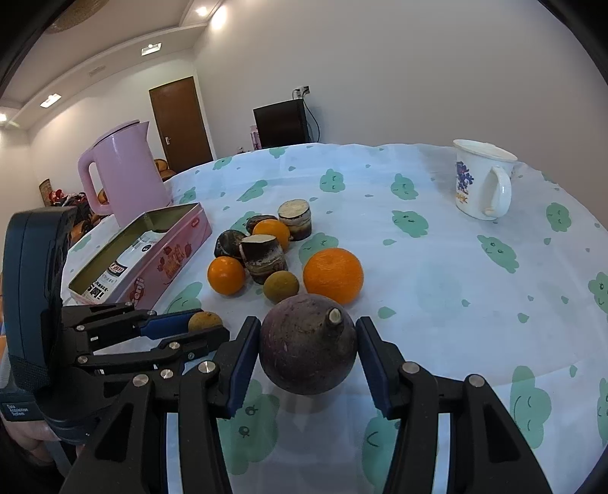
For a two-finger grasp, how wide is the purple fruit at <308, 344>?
4.5 centimeters
